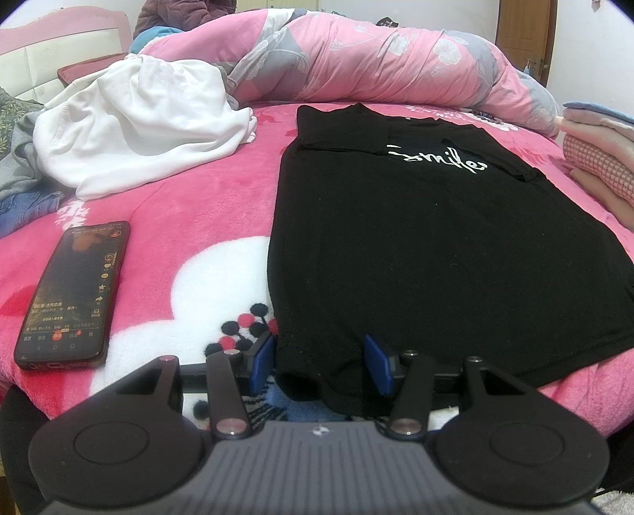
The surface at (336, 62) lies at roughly 53.5cm from the camera.
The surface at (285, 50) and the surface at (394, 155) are 36.8cm apart.
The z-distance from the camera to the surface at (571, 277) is 19.4cm.
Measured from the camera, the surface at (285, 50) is 49.5cm away.
